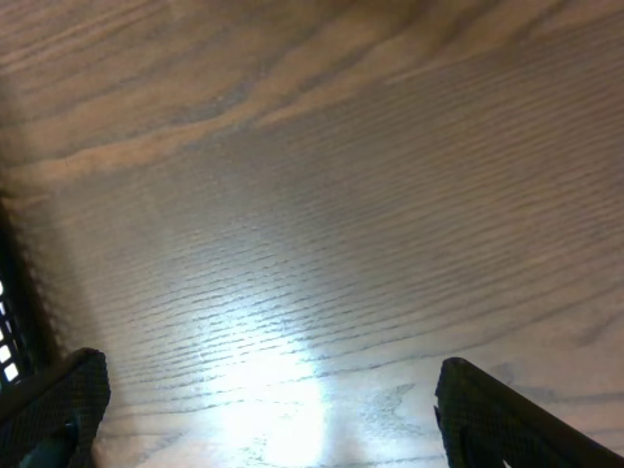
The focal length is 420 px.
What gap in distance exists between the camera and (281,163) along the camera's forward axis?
24.6 centimetres

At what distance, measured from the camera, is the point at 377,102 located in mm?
238

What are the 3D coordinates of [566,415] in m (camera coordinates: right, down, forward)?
(0.156, 0.112, 0.276)

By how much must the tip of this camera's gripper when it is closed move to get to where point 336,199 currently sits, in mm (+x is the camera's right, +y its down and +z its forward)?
(23, -55, 156)

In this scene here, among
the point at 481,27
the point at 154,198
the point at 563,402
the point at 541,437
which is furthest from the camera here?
the point at 563,402

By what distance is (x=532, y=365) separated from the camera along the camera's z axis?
27.0cm

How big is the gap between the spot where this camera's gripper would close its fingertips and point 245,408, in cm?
20.7

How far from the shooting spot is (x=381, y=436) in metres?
0.283

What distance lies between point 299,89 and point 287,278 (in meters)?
0.112

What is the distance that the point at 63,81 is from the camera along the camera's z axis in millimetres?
237

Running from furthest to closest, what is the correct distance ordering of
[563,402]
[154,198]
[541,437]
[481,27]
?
1. [563,402]
2. [154,198]
3. [481,27]
4. [541,437]

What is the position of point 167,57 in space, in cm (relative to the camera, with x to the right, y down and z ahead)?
(-8.3, -10.1, 23.4)

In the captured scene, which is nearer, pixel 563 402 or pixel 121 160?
pixel 121 160

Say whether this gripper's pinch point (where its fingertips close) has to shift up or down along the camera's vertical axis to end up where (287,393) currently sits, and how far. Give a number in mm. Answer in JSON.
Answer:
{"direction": "down", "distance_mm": 70}

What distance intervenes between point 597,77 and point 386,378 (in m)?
0.205

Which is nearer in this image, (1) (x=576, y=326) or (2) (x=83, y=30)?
(2) (x=83, y=30)

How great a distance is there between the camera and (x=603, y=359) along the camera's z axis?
0.268 m

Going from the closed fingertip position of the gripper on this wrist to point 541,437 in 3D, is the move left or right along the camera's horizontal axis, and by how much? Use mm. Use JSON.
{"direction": "right", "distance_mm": 43}

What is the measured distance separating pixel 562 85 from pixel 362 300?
6.27 inches

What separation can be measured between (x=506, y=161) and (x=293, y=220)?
0.123 m

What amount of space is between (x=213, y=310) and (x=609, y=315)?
235 mm

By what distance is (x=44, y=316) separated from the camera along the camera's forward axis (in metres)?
0.269

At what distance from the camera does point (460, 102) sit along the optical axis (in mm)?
238

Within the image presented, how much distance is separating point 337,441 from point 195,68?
0.253 m

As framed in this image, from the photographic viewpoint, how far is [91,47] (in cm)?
23.3

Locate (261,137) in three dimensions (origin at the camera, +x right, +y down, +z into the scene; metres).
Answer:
(-0.029, -0.056, 0.243)

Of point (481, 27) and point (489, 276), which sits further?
point (489, 276)
